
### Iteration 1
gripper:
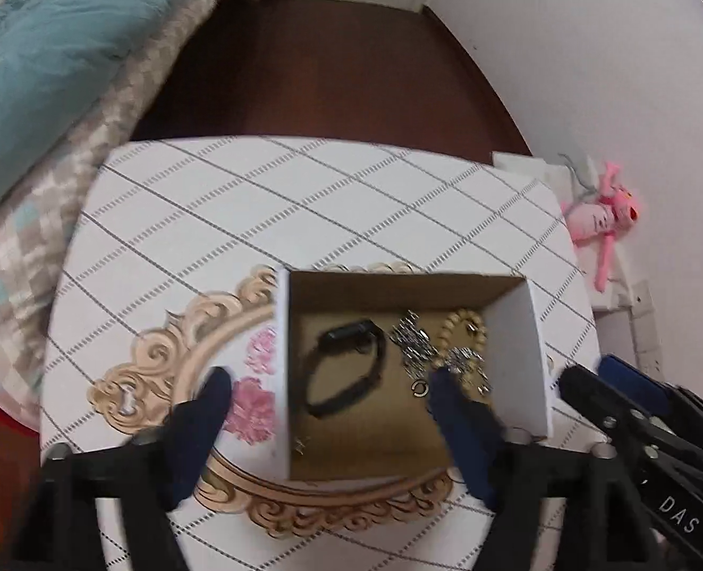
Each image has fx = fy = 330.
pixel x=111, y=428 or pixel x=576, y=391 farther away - Pixel x=111, y=428.
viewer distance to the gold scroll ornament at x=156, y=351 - 21.2 cm.
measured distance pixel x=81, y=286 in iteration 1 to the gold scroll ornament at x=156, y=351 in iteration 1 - 10.1 cm.

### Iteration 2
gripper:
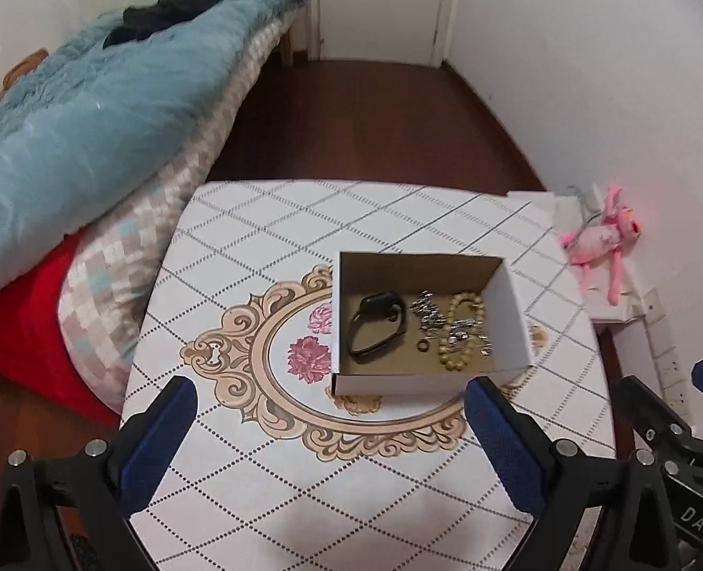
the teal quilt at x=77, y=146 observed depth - 27.9 cm.
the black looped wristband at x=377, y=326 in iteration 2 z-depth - 33.5 cm.

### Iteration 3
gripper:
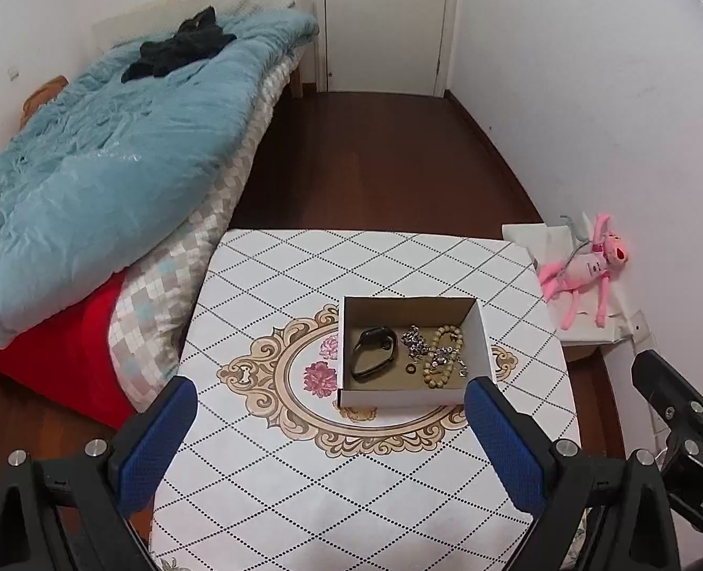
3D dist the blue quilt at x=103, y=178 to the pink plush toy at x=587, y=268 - 113.8 cm.
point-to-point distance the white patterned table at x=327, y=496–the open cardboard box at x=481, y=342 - 25.6 cm.
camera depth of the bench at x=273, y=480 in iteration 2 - 24.7 cm.
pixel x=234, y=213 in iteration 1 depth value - 26.8 cm.
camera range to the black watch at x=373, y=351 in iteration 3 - 42.1 cm.
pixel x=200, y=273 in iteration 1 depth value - 24.2 cm.
